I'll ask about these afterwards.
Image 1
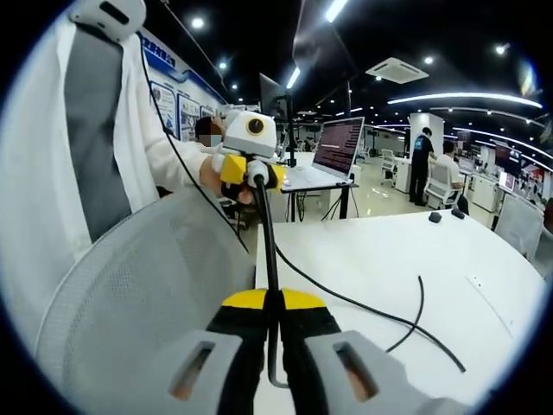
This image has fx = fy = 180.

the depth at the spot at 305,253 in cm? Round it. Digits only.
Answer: 48
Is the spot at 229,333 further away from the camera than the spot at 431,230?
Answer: No
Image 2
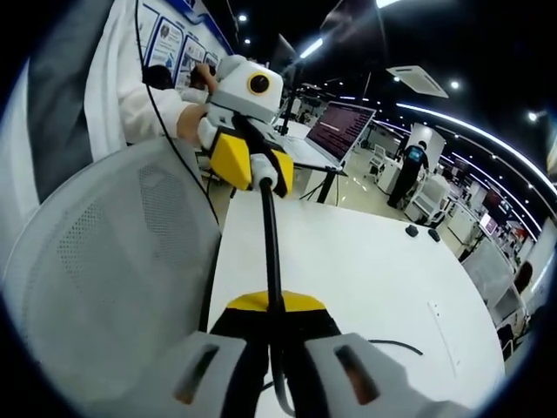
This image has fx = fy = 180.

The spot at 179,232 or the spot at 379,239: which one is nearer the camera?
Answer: spot at 179,232
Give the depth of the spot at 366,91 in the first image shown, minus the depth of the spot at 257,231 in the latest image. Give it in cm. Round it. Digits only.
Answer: 318
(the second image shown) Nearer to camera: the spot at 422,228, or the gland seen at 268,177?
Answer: gland seen at 268,177
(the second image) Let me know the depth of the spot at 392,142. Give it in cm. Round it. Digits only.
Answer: 458
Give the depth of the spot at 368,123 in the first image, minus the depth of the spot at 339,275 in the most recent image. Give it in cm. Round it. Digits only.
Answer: 433
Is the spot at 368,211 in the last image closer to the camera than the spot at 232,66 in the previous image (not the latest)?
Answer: Yes
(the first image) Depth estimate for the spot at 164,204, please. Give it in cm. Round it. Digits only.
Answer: 26
